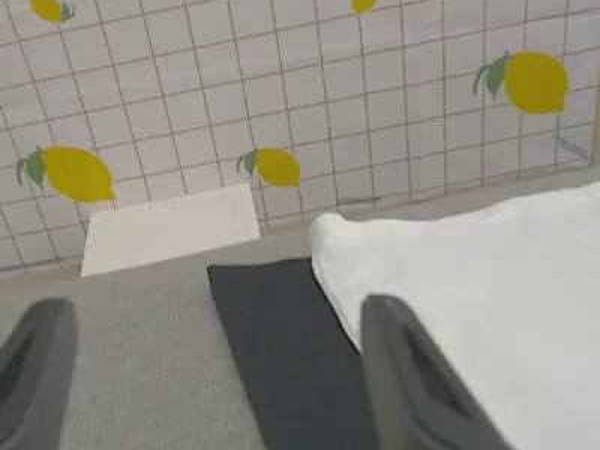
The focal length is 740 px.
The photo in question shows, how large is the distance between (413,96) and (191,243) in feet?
1.142

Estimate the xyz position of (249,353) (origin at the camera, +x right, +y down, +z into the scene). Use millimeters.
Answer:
(-26, 65, 372)

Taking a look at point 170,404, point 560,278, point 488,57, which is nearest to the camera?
point 170,404

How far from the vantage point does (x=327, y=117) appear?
3.235 feet

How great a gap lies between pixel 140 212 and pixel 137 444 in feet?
2.225

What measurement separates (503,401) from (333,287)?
11.7 cm

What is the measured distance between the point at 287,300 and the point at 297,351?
0.046m

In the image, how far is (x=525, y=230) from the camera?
442mm

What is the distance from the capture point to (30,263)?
1.016 metres

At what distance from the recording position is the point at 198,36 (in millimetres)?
899

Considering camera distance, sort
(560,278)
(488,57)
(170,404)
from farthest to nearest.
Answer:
(488,57)
(560,278)
(170,404)

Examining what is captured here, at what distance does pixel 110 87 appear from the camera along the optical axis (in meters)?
0.910

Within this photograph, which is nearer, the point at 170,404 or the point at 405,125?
the point at 170,404

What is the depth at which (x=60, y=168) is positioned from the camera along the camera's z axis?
95.2 centimetres

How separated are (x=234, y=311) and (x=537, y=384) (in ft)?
0.520

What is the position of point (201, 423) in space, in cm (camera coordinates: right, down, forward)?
(-4.6, 9.3, 33.9)

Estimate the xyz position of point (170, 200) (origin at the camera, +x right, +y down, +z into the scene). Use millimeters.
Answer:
(-179, -35, 1002)

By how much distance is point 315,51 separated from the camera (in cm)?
93.7

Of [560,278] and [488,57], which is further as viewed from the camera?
[488,57]

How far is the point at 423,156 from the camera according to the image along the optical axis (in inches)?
41.10

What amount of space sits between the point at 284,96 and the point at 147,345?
613mm

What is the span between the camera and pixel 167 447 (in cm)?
32.9
